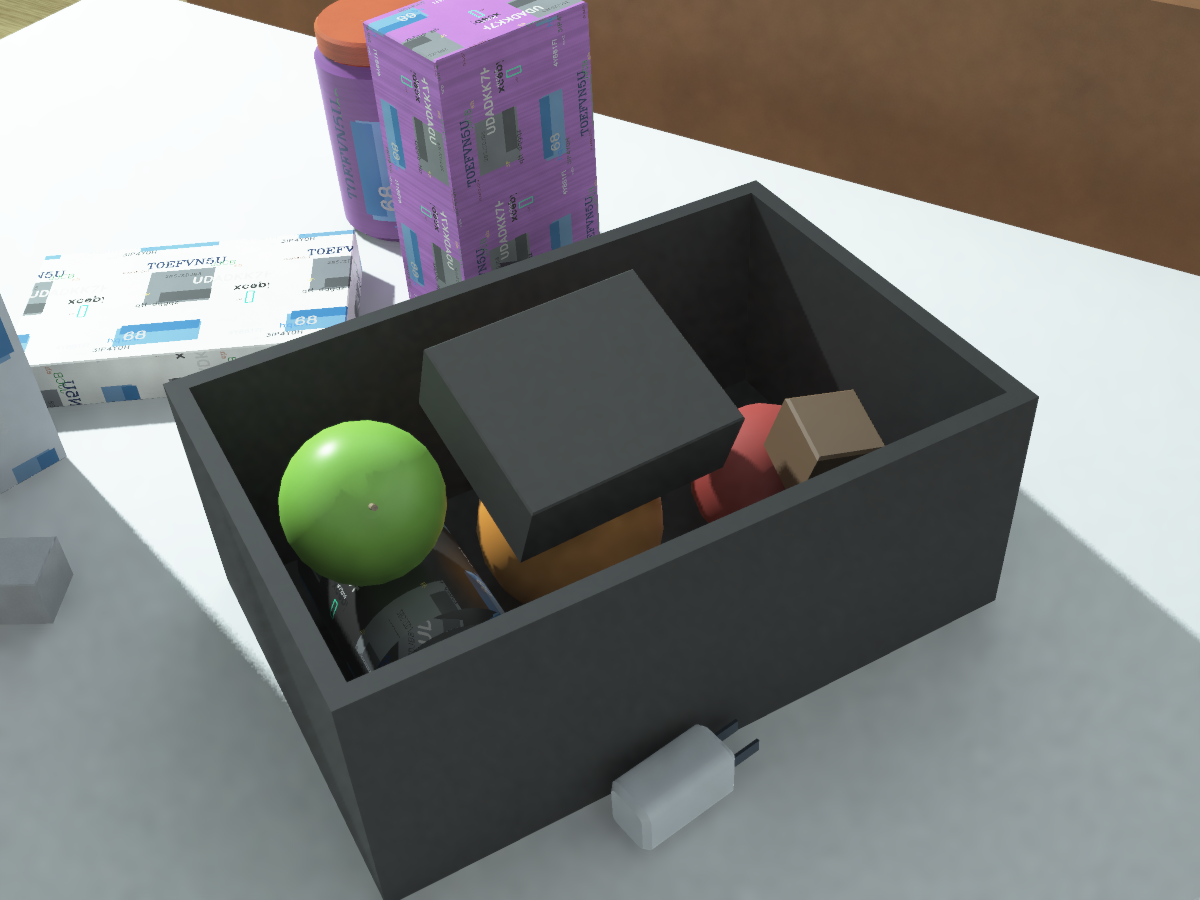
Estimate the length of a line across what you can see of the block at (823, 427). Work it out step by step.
True span ≈ 4.6 cm
Edges: (767, 452), (864, 409)
Span in the image = sqrt((864 - 767)^2 + (452 - 409)^2) = 106 px
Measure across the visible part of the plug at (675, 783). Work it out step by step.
True span ≈ 5.1 cm
Edges: (619, 824), (726, 747)
Span in the image = sqrt((726 - 619)^2 + (824 - 747)^2) = 132 px
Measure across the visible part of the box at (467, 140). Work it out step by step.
True span ≈ 11.6 cm
Edges: (385, 154), (593, 119)
Span in the image = sqrt((593 - 385)^2 + (154 - 119)^2) = 211 px
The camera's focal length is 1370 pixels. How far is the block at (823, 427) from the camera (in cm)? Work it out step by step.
Depth = focal length * true span / span in the image = 1370 * 4.6 / 106 = 59.5 cm
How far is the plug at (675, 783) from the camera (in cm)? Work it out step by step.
Depth = focal length * true span / span in the image = 1370 * 5.1 / 132 = 52.9 cm
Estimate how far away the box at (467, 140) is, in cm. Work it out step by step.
Depth = focal length * true span / span in the image = 1370 * 11.6 / 211 = 75.3 cm
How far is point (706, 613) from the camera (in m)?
0.515
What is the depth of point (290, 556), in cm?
65.5
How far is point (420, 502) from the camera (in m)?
0.523
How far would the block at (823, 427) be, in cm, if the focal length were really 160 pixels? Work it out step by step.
Depth = focal length * true span / span in the image = 160 * 4.6 / 106 = 6.9 cm
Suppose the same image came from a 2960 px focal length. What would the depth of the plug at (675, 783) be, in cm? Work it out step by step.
Depth = focal length * true span / span in the image = 2960 * 5.1 / 132 = 114.4 cm
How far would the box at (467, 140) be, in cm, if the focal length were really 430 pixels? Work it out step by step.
Depth = focal length * true span / span in the image = 430 * 11.6 / 211 = 23.6 cm
